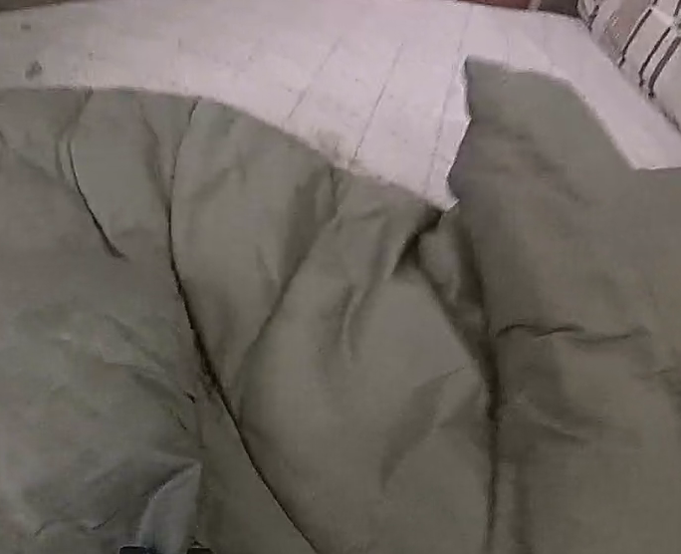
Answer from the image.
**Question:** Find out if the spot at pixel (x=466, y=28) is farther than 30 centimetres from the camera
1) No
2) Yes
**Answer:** 2

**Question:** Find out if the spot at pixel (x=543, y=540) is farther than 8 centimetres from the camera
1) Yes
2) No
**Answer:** 1

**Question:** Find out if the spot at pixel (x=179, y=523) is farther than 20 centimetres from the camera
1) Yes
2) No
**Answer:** 2

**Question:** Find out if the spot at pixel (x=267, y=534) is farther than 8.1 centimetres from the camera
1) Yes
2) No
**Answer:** 1

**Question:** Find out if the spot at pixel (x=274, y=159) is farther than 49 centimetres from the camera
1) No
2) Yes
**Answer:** 1

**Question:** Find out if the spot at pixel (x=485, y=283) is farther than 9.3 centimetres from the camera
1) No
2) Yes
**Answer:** 2

